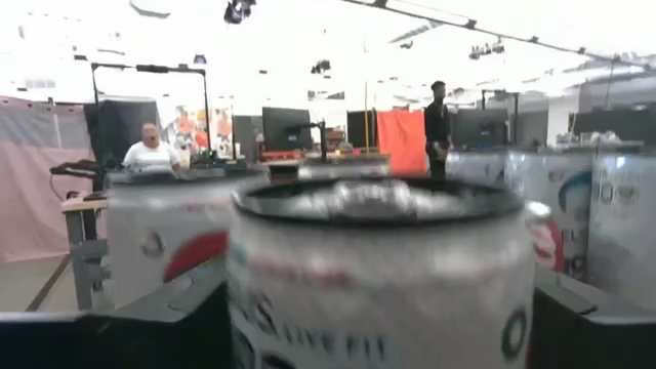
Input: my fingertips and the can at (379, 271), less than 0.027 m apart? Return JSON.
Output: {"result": false}
